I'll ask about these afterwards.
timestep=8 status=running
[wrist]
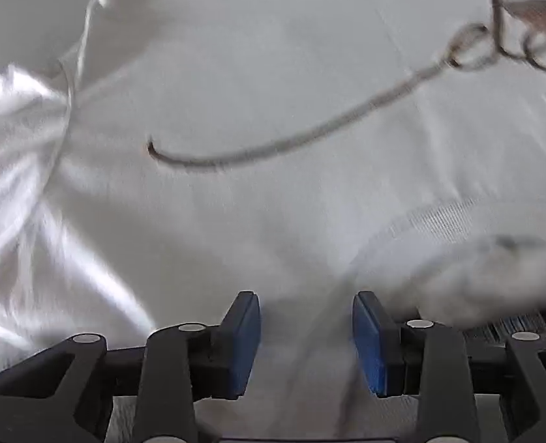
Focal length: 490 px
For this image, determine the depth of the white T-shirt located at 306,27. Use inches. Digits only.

10.2

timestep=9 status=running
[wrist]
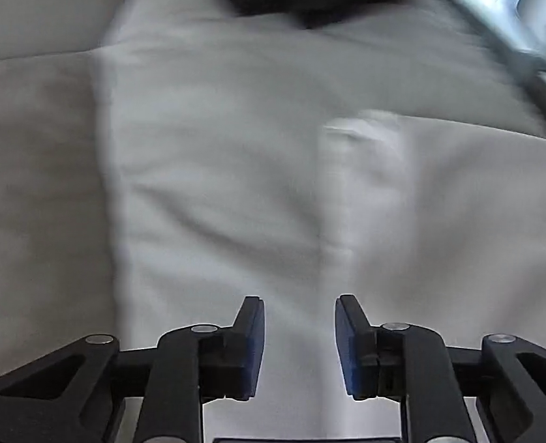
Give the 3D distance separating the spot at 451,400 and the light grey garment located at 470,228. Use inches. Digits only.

6.4

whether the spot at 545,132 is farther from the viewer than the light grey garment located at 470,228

Yes

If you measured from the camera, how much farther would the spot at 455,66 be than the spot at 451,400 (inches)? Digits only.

10.5

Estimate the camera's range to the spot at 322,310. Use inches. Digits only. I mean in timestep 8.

6.2

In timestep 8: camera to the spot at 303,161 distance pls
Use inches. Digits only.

7.8

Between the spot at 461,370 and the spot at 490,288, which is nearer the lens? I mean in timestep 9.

spot at 461,370

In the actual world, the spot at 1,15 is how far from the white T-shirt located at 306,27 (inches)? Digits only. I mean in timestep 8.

11.6

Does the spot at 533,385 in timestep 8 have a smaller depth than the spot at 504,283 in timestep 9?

Yes

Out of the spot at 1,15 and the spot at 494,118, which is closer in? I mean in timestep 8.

spot at 494,118

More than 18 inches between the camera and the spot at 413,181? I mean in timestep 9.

No

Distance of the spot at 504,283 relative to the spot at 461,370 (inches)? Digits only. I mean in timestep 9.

5.3

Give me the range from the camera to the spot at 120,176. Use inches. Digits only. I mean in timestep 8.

8.4

